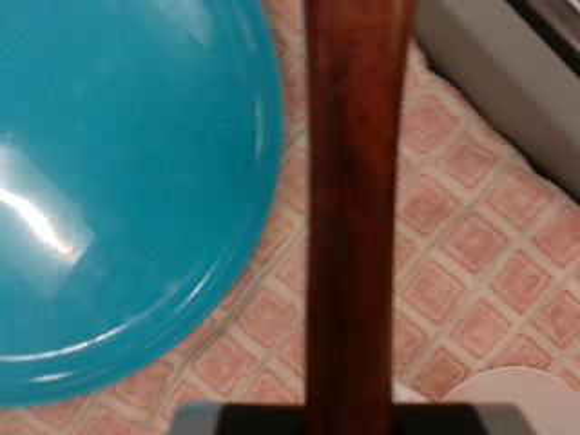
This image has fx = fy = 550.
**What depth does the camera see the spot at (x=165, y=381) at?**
7.8 inches

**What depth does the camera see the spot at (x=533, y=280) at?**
7.9 inches

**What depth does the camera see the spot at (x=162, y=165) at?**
7.4 inches

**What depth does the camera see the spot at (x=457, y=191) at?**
7.8 inches

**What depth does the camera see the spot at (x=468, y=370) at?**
8.0 inches

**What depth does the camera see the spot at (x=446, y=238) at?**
7.8 inches

